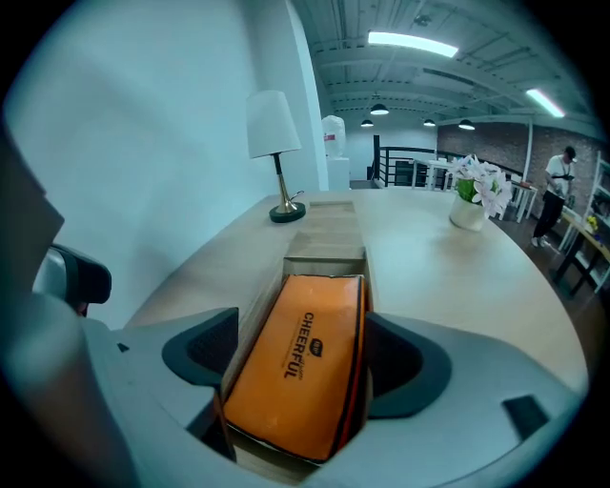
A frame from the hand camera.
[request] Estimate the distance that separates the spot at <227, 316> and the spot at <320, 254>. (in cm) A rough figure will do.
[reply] 14
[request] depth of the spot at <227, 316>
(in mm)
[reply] 70
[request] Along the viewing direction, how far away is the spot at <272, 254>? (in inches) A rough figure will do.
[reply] 13
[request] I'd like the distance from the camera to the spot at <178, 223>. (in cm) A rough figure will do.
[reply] 34
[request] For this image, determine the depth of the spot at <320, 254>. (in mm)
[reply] 186
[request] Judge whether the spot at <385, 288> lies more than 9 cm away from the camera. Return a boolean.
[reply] true
